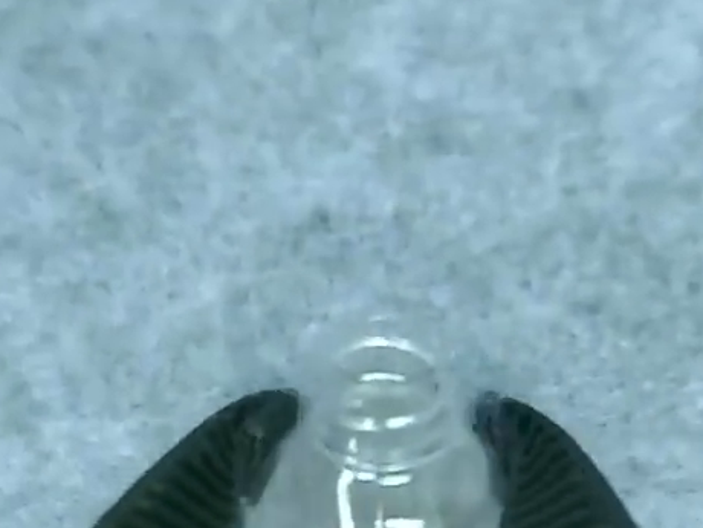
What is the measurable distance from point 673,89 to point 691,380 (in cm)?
4.9

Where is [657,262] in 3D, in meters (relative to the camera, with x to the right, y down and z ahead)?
(0.047, 0.000, 0.103)

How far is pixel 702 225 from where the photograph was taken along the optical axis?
100mm

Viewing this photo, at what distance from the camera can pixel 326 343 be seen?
11.4 centimetres

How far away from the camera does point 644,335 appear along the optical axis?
10.8 cm

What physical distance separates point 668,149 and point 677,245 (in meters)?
0.01

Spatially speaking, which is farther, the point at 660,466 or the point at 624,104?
the point at 660,466

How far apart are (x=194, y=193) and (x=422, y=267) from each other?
0.04m

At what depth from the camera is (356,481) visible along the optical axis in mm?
115

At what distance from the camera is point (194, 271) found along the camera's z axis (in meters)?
0.11

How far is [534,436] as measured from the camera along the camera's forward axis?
0.11 metres

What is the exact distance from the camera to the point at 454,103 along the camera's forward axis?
96 millimetres

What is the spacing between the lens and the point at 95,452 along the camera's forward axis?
130mm

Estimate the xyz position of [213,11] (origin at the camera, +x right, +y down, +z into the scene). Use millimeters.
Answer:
(-18, -34, 94)

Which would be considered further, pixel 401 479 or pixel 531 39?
pixel 401 479

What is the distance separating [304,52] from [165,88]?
0.067 feet

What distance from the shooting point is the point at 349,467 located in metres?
0.11

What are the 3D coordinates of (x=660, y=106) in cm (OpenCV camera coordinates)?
(4.3, -2.2, 9.3)

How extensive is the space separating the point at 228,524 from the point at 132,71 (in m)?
0.06

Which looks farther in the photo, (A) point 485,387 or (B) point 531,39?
(A) point 485,387
